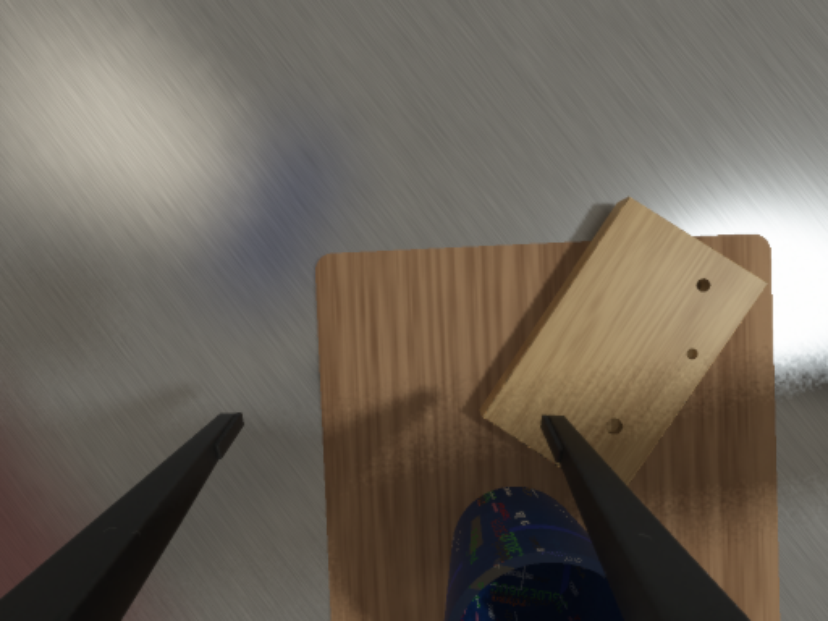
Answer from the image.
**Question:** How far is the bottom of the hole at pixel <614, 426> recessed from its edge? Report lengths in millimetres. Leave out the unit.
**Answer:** 3

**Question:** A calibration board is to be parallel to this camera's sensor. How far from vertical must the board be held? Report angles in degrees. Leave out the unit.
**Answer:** 87

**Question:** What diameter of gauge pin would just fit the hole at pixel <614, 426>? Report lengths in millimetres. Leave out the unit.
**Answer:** 7

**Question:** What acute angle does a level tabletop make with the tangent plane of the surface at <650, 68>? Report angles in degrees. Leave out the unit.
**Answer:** 0

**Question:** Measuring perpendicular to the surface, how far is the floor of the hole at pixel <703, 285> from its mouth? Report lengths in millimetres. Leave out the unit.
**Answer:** 6

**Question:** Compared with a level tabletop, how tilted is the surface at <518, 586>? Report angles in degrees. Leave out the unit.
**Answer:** 0

